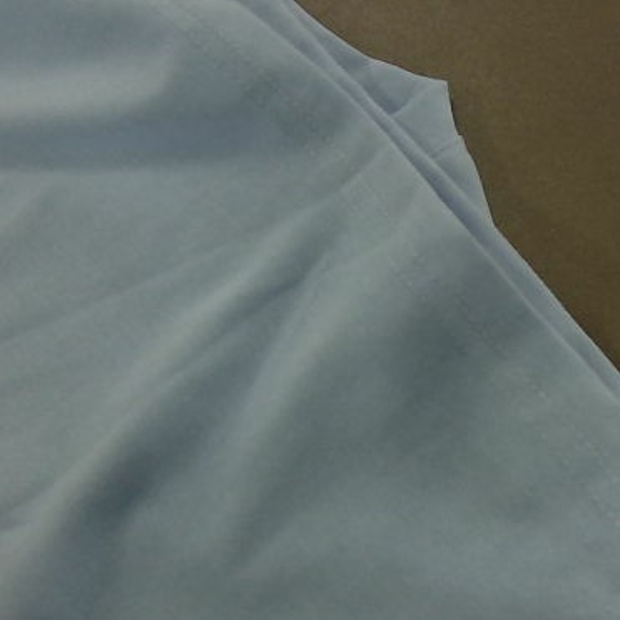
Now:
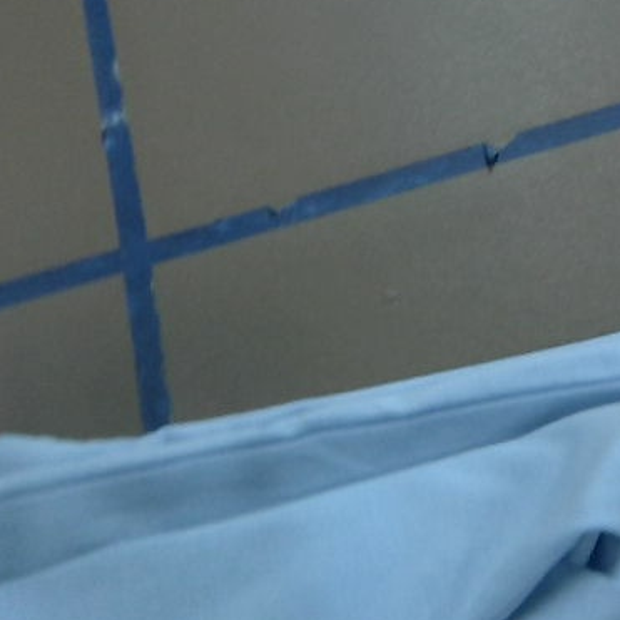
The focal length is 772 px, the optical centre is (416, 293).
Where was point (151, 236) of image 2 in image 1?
out of view
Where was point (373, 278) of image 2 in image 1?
out of view
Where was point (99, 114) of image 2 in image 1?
out of view
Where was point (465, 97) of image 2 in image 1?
out of view
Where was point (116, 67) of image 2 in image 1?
out of view
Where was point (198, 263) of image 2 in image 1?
out of view
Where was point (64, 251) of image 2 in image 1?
out of view
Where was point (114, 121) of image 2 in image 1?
out of view
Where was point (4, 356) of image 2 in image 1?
out of view
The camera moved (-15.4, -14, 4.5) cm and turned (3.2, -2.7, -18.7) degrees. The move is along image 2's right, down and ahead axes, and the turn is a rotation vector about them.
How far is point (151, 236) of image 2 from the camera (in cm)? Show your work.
In image 1: out of view, so can't triangulate
Depth ≈ 26.4 cm
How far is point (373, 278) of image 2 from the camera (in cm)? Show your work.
In image 1: out of view, so can't triangulate
Depth ≈ 25.0 cm
